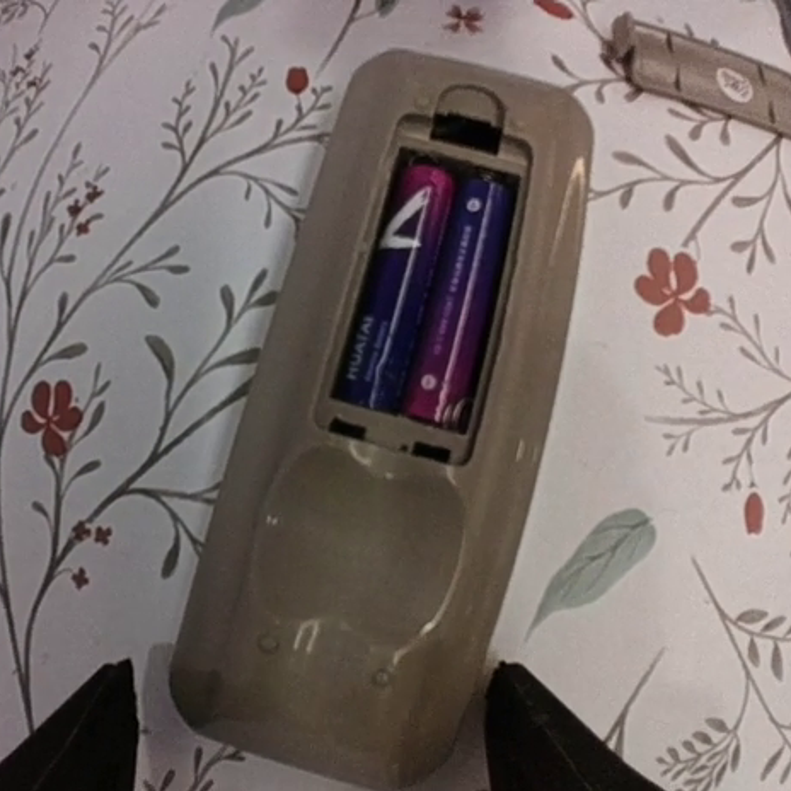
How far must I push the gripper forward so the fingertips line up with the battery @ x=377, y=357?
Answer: About 1.9 cm.
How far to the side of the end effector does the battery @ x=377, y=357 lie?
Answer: Right: 1.0 cm.
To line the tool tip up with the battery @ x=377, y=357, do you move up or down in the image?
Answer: Up.
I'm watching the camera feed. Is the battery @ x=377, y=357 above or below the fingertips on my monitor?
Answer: Above.
